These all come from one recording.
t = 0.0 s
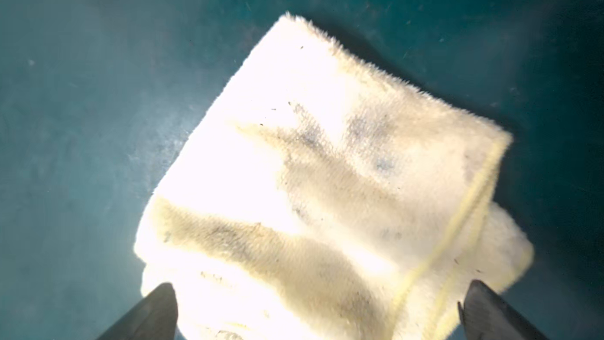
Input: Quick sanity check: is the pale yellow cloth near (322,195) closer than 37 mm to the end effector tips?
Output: No.
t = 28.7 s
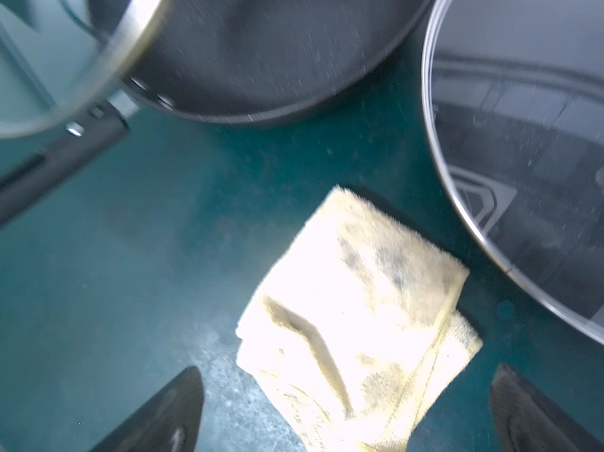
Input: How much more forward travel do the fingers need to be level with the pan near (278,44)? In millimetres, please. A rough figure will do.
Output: Around 281 mm.
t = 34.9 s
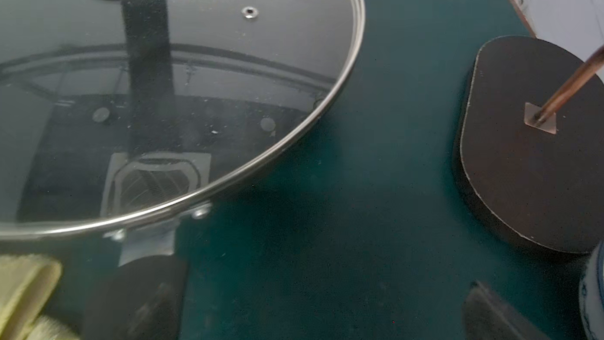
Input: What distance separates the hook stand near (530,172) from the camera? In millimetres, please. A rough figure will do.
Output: Around 221 mm.
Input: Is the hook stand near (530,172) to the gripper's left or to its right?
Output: Right.
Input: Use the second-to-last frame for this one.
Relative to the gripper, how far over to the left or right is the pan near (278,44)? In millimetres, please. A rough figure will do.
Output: Left: 66 mm.
